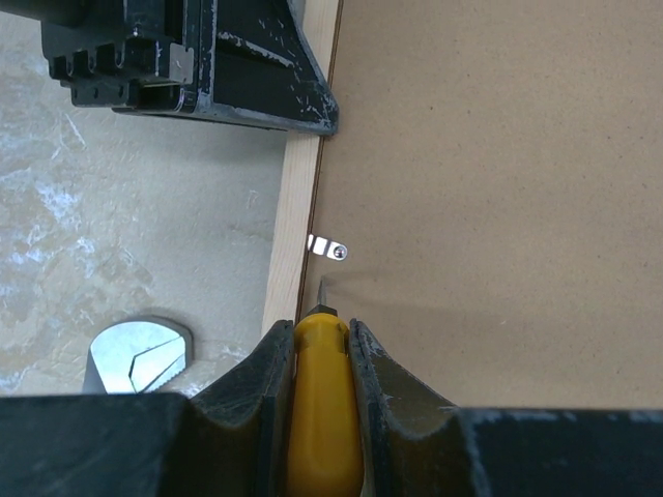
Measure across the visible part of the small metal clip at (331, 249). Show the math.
Actual span ≈ 1.9 cm
Edges: (308, 242), (347, 254)
Span in the image = sqrt((347 - 308)^2 + (254 - 242)^2) = 41 px
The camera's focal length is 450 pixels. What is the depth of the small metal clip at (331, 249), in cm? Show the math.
Depth = focal length * actual span / span in the image = 450 * 1.9 / 41 = 20.9 cm
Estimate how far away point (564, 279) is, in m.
0.199
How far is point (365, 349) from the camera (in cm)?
11.5
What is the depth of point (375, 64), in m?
0.205
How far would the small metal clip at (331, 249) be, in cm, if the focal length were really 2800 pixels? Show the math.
Depth = focal length * actual span / span in the image = 2800 * 1.9 / 41 = 129.8 cm
